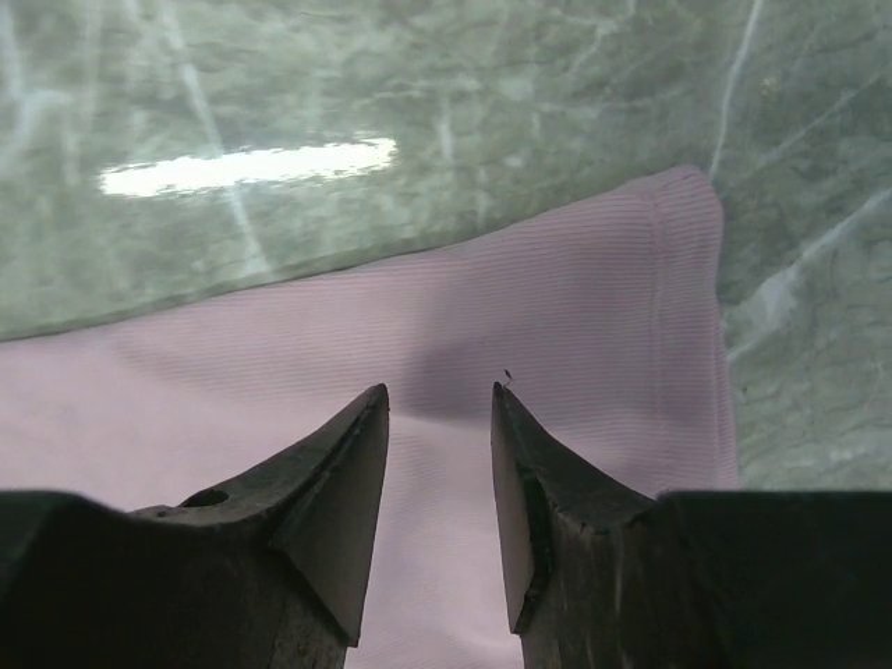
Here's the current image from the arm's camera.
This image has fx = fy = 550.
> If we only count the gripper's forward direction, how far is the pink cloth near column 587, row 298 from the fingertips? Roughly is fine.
3 cm
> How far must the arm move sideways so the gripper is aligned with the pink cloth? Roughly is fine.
right 4 cm
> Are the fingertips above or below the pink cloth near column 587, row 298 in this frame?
below
